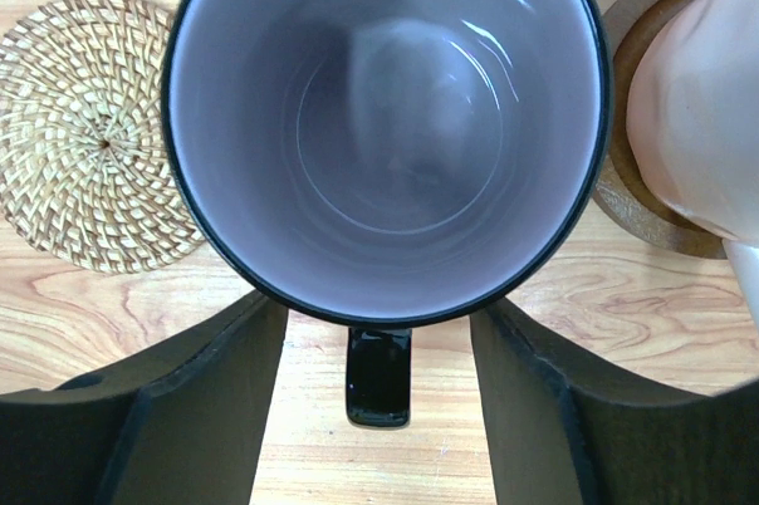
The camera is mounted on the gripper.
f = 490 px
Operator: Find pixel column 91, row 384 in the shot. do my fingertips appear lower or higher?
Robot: The fingertips are higher in the shot.
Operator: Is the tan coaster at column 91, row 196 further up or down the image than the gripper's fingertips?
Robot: The tan coaster at column 91, row 196 is further up in the image.
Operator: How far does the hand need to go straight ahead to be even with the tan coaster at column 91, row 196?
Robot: Roughly 0.052 m.
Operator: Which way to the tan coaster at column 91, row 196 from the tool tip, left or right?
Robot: Left, judging by the image.
